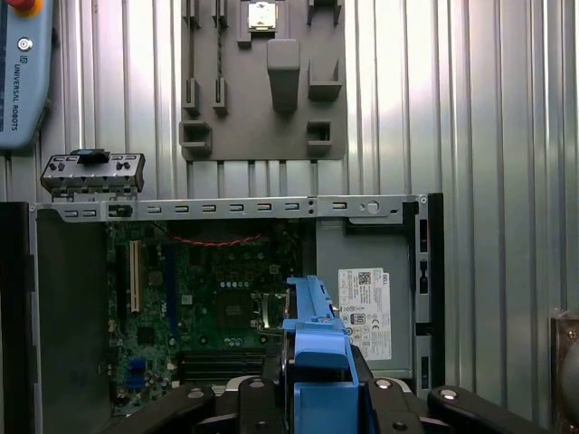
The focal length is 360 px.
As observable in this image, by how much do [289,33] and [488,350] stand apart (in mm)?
475

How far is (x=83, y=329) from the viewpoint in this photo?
1.256 ft

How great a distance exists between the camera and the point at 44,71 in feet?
1.402

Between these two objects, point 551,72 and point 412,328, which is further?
point 551,72

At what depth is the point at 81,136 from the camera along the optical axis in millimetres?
460

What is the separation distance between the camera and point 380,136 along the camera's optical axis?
45.7cm

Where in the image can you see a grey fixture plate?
(263,81)

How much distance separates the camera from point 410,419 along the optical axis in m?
0.091

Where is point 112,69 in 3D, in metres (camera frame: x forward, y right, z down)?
(0.459, -0.229, -0.198)

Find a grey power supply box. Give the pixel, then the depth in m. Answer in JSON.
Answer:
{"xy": [366, 303], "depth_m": 0.298}

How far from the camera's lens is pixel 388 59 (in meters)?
0.457

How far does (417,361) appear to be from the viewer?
0.950 ft

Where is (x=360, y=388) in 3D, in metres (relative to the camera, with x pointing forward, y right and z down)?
(0.116, 0.023, 0.054)

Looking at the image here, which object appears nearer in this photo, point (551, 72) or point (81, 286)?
point (81, 286)

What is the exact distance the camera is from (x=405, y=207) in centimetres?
28.8

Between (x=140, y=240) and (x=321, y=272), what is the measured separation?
0.253m

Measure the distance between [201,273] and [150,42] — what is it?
11.96 inches

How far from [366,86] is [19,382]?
0.471m

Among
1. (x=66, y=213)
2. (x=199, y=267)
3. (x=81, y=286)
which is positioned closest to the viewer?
(x=66, y=213)
